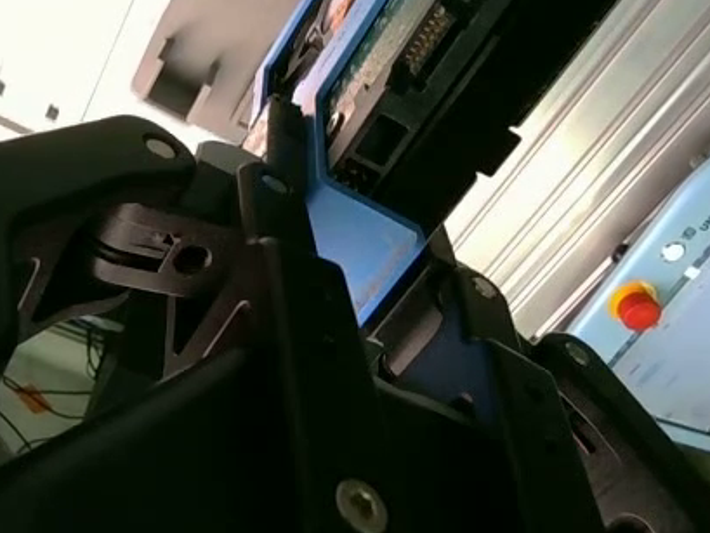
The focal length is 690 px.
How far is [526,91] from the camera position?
12.6 centimetres

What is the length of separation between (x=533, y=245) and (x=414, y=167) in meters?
0.448

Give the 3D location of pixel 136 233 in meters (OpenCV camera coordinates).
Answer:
(-0.033, -0.005, 0.102)

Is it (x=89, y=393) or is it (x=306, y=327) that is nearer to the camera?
(x=306, y=327)

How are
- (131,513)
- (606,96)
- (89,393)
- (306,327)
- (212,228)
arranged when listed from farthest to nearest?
(89,393)
(606,96)
(212,228)
(306,327)
(131,513)

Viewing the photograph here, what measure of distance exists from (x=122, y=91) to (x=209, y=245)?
0.398 m

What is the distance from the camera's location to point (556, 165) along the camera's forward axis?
20.51 inches

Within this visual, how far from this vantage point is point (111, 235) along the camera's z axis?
0.331 ft

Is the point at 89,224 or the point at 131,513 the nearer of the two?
the point at 131,513

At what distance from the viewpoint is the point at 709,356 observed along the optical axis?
602mm

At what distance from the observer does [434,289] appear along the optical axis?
133 mm

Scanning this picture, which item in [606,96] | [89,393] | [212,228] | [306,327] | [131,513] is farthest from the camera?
[89,393]

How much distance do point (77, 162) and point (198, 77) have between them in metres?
0.379

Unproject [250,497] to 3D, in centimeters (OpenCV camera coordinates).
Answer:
(-1.1, 2.3, 6.9)

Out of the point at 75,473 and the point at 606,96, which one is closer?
the point at 75,473

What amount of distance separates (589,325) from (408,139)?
1.527 feet

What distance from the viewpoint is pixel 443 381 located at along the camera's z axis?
0.114m

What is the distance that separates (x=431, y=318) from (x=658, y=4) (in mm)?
417

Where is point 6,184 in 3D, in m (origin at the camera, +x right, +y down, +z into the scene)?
(-0.044, -0.010, 0.083)

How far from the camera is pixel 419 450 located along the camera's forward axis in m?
0.086

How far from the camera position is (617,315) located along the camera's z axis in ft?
1.814

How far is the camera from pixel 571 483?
8.8 cm
